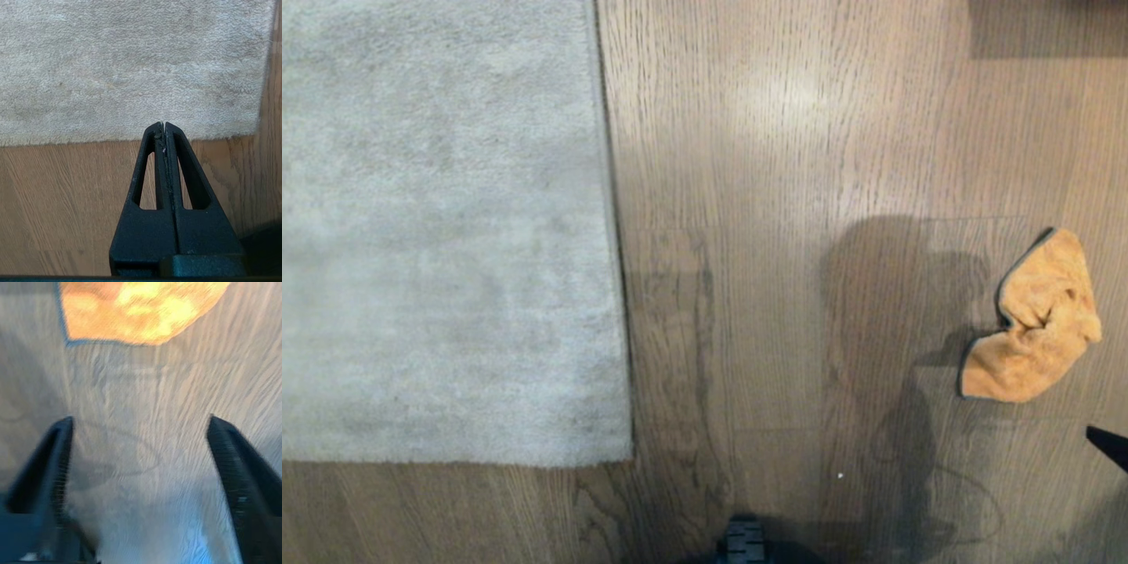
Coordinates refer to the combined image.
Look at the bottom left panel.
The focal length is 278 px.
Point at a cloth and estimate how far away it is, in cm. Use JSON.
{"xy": [141, 312], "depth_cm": 24.7}
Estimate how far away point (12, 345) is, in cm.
27.2
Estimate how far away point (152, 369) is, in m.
0.311
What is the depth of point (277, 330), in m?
0.286
